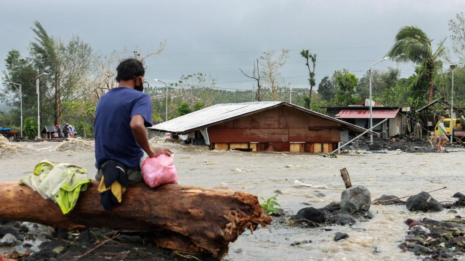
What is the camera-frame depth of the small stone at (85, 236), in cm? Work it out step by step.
Edge pixels: (78, 236), (92, 236)
True span across the view ≈ 17.0 cm
Apparent span = 92 - 78 = 14 px
Focal length ≈ 460 px
Depth = focal length × true span / apparent span = 460 × 17.0 / 14 = 558.6 cm
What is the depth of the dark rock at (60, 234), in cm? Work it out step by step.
Edge pixels: (53, 232), (69, 234)
True span across the view ≈ 19.3 cm
Apparent span = √((69 - 53)² + (234 - 232)²) = 16 px
Depth = focal length × true span / apparent span = 460 × 19.3 / 16 = 554.9 cm
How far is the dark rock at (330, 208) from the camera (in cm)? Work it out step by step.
Edge pixels: (320, 208), (341, 208)
True span across the view ≈ 36.5 cm
Apparent span = 341 - 320 = 21 px
Depth = focal length × true span / apparent span = 460 × 36.5 / 21 = 799.5 cm
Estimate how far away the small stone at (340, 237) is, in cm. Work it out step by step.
Edge pixels: (333, 239), (348, 234)
True span across the view ≈ 21.8 cm
Apparent span = √((348 - 333)² + (239 - 234)²) = 16 px
Depth = focal length × true span / apparent span = 460 × 21.8 / 16 = 626.8 cm
